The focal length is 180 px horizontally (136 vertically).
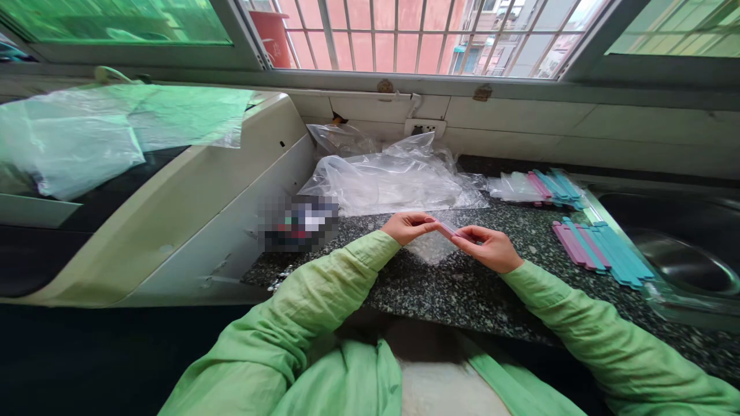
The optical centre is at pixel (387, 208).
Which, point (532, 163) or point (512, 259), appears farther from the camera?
point (532, 163)

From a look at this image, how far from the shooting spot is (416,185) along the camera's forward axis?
0.464 metres

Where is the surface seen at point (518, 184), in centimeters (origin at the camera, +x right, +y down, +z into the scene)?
(32.5, -7.8, 45.1)

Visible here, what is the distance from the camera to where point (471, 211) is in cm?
43.1

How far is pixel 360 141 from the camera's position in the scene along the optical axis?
0.525 m

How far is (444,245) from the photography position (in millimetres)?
363

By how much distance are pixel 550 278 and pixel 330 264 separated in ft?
1.002

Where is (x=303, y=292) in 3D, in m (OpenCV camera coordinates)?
(-0.113, 0.150, 0.244)

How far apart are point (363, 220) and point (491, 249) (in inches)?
10.00

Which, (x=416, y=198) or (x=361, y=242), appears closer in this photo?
(x=361, y=242)

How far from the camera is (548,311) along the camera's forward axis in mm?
237

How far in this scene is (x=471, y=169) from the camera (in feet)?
1.789

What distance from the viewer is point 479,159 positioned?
1.982ft

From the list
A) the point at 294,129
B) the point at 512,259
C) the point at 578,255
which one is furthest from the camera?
the point at 294,129

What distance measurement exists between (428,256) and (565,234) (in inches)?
11.75

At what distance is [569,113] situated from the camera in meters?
0.445

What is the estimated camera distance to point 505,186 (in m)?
0.453

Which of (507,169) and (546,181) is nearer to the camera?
(546,181)

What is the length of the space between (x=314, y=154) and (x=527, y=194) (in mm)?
592

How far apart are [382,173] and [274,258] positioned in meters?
0.346

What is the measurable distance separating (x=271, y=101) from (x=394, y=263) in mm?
503

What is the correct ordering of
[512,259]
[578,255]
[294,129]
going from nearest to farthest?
[512,259] < [578,255] < [294,129]

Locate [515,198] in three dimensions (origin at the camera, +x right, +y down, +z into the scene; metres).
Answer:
(0.309, -0.032, 0.441)
